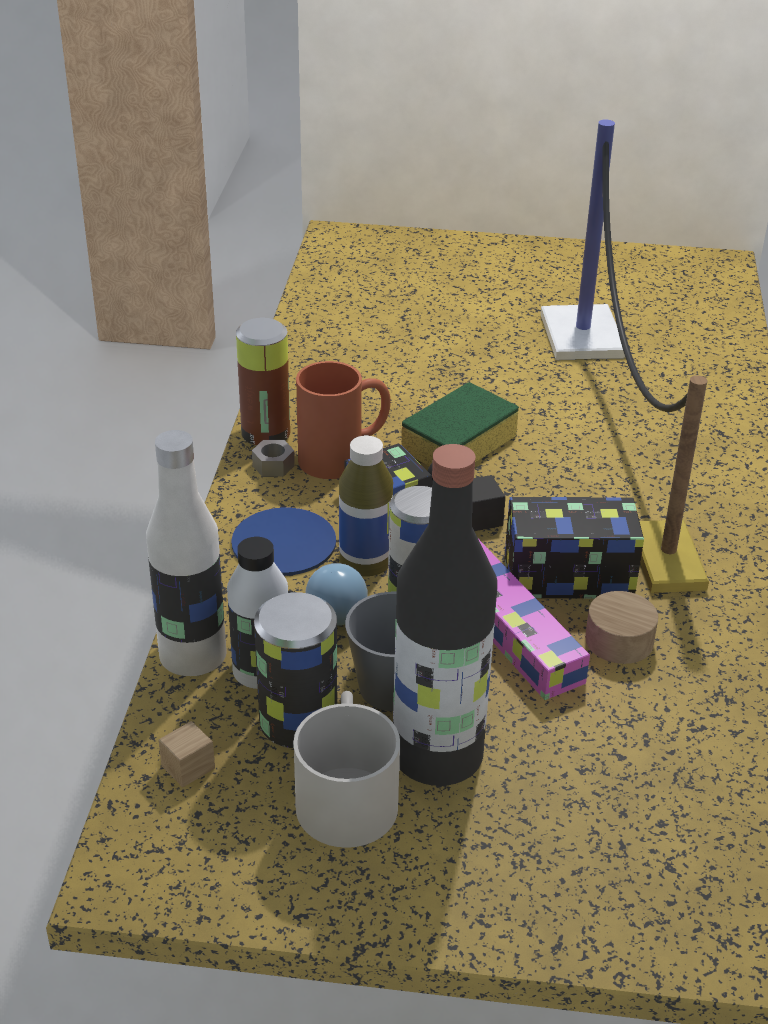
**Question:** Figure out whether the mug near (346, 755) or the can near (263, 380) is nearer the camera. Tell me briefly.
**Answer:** Looks like the mug.

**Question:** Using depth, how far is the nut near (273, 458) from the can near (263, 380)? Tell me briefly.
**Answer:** Straight line: 8 cm.

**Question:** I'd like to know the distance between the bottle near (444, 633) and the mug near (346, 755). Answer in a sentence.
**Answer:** The distance is about 17 cm.

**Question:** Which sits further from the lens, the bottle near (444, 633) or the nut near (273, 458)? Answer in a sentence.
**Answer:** The nut is farther.

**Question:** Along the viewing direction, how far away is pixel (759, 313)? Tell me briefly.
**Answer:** 178 cm, roughly.

